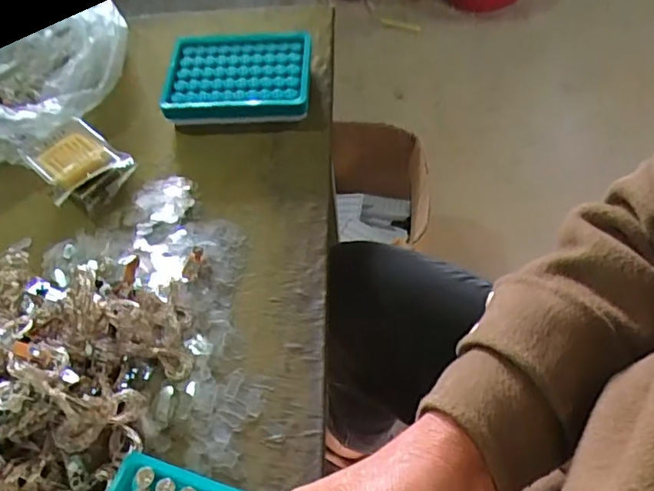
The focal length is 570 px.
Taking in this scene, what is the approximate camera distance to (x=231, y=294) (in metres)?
0.41

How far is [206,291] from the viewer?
16.40 inches

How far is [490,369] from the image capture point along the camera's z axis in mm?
276

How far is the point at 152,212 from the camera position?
0.45 m

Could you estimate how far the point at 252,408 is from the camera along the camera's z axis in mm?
367

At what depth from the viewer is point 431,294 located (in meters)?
0.47

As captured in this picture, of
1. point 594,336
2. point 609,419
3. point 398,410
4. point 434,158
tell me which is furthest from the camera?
point 434,158

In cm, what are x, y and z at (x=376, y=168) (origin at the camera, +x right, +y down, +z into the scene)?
(9.9, -15.4, 112.8)

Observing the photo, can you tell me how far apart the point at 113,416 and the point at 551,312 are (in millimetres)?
261

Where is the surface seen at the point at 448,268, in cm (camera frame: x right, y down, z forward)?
(10.6, 2.0, 49.4)

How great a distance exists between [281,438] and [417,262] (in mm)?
201

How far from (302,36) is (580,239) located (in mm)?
317

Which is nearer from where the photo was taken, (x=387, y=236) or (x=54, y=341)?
(x=54, y=341)

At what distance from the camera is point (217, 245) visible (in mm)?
436

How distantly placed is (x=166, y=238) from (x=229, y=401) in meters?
0.14

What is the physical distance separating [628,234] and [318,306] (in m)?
0.20

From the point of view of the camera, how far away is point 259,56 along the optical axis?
1.702ft

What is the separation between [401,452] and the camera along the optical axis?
0.25 m

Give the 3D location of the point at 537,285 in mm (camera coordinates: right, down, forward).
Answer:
(114, 22, 305)

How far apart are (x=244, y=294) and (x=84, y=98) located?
23.9 centimetres

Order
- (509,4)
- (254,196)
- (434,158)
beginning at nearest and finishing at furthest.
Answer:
(254,196) → (434,158) → (509,4)

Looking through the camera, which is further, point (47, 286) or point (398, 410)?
point (398, 410)
